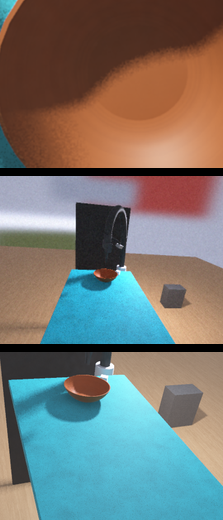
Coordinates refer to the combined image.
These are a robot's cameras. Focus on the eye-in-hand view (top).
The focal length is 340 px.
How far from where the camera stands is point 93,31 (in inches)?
9.85

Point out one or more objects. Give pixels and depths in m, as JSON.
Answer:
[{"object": "bowl", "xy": [137, 78], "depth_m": 0.259}]

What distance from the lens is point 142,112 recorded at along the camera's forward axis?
0.877 ft

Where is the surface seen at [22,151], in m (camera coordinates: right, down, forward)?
(-0.060, 0.045, 0.236)

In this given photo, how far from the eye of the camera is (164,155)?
0.858ft

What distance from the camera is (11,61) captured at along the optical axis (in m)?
0.225

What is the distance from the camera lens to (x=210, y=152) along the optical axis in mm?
244

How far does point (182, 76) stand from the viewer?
25.4cm

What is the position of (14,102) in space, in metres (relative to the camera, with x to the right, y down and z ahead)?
(-0.066, 0.012, 0.235)

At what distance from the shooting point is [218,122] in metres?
0.244

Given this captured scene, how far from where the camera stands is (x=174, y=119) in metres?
0.264
